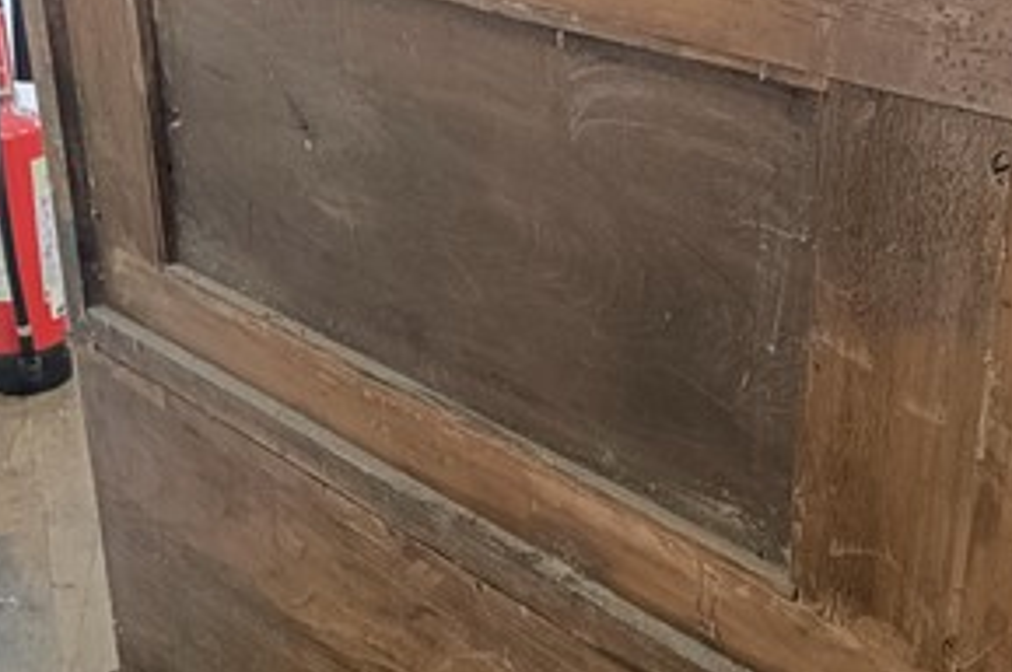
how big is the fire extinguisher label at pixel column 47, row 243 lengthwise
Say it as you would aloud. Twenty-three centimetres.
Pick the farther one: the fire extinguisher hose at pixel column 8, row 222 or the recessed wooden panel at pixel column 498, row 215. The fire extinguisher hose.
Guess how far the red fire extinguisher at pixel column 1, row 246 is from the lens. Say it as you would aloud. Three hundred eighty-nine centimetres.
